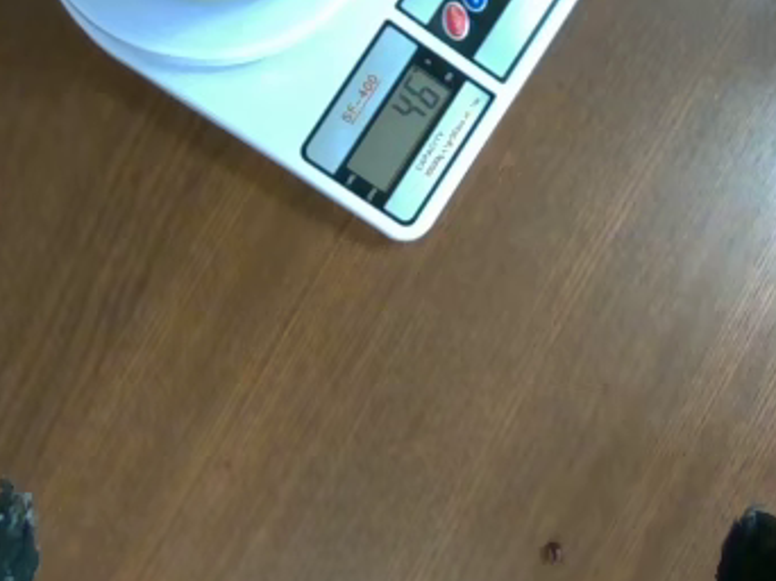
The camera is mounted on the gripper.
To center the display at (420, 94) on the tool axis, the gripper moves 1.3 centimetres to the right and 0.8 centimetres up.
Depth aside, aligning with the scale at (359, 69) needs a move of 1.2 centimetres to the left and 1.8 centimetres up.
